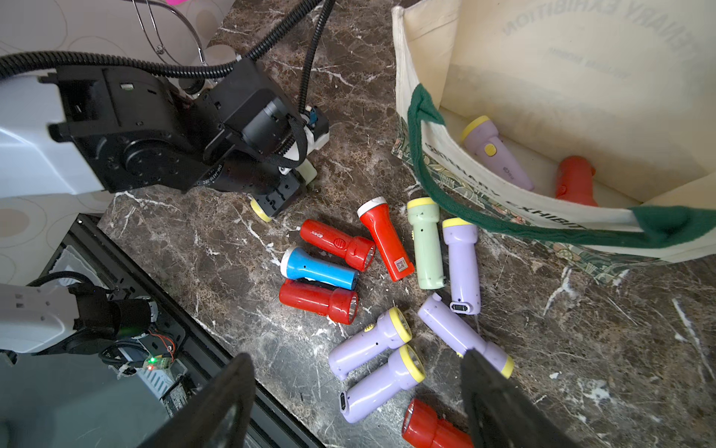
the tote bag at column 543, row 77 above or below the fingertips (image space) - above
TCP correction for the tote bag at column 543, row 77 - 22.4 centimetres right; 9.9 centimetres up
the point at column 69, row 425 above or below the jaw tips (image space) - below
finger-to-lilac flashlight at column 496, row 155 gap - 35.1 centimetres
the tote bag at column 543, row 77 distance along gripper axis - 28.5 centimetres
